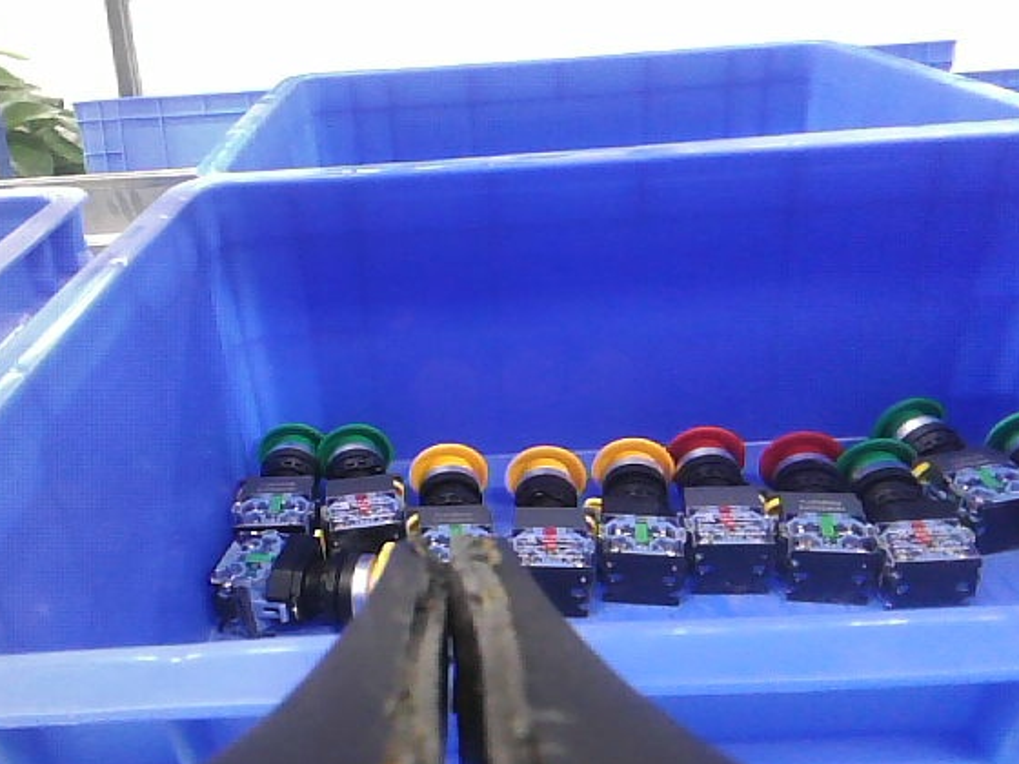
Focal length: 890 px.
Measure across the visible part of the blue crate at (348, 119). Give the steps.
True span ~ 43.4 cm
Edge pixels: (234, 126), (955, 79)
Span in pixels = sqrt((955 - 234)**2 + (126 - 79)**2) = 723 px
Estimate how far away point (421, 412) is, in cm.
46.9
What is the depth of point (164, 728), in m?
0.155
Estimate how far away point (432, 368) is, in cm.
45.7
